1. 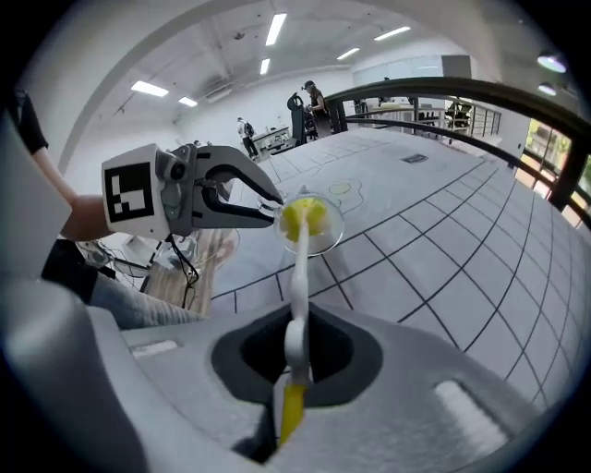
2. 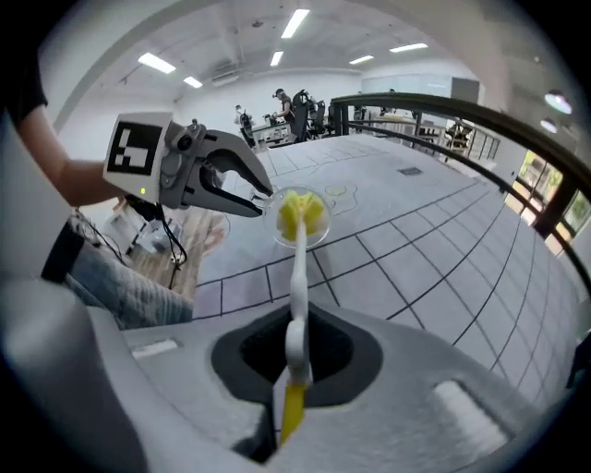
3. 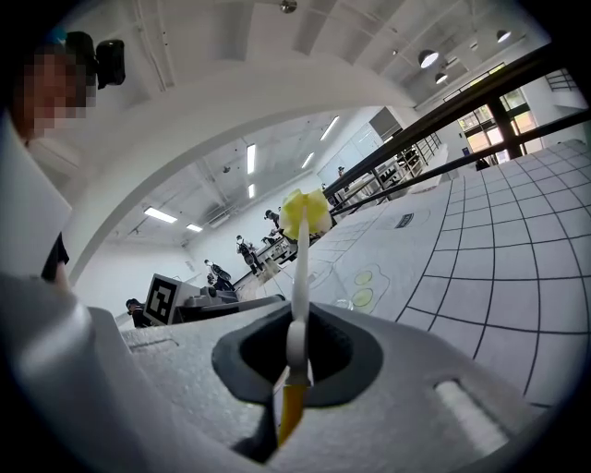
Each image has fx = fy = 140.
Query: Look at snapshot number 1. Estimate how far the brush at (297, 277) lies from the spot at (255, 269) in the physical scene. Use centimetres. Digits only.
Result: 12.7
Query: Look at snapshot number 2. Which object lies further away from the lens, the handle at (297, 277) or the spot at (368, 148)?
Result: spot at (368, 148)
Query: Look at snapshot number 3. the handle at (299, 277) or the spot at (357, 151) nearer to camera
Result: handle at (299, 277)
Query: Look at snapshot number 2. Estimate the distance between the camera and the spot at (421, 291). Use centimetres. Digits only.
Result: 12.2
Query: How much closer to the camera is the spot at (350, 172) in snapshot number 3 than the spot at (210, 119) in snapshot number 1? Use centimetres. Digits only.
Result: 242.2
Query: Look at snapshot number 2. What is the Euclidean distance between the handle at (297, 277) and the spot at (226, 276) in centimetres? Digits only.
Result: 13.9
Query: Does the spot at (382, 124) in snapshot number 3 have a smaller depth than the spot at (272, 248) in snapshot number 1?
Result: no
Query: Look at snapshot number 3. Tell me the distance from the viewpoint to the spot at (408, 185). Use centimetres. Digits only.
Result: 61.0
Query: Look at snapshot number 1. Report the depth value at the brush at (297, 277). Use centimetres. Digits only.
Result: 9.8
